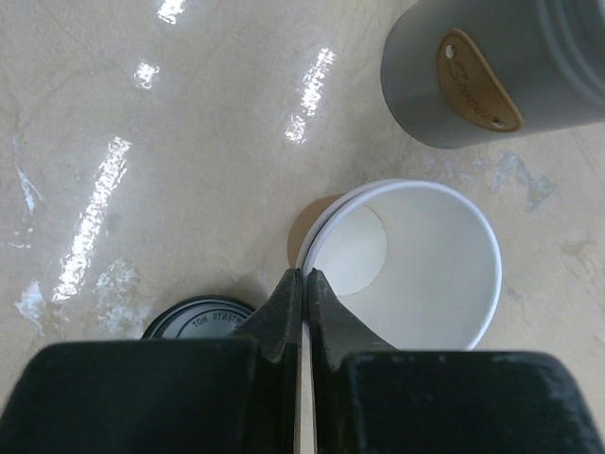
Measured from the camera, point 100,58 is 22.1 centimetres away.
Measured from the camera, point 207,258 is 24.8 centimetres away.
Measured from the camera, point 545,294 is 30.6 centimetres away.
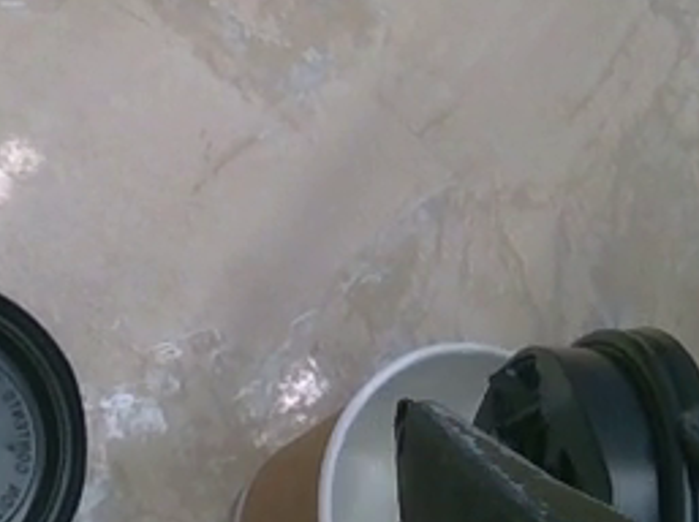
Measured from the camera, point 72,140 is 34.1 centimetres away.
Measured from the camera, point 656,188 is 45.7 centimetres away.
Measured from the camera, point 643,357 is 21.5 centimetres away.
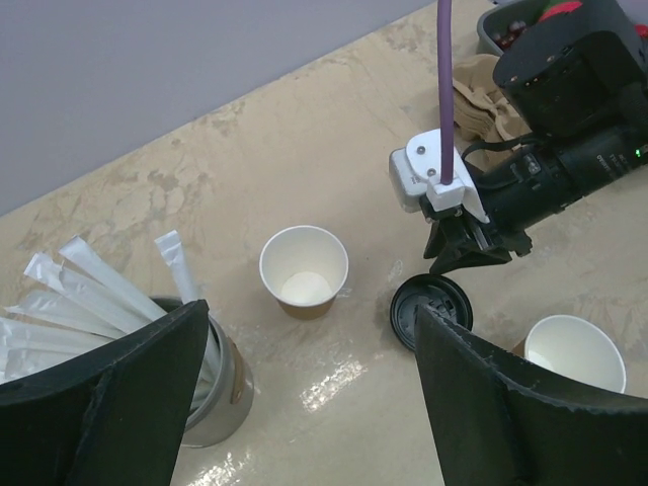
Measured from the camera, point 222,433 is 36.9 centimetres away.
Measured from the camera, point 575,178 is 27.4 centimetres away.
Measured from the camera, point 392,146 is 58.4 centimetres away.
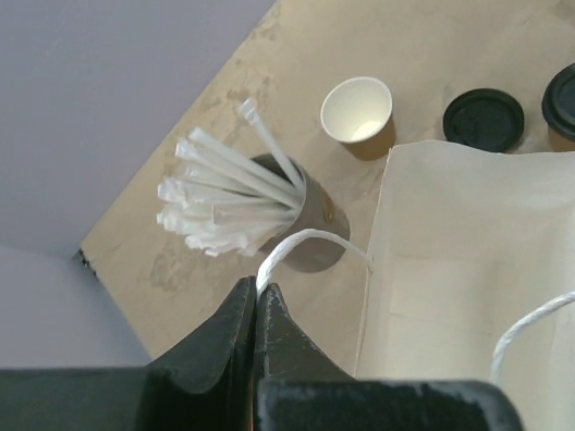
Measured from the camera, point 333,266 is 56.0 centimetres away.
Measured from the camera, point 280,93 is 68.6 centimetres away.
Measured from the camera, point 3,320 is 54.2 centimetres away.
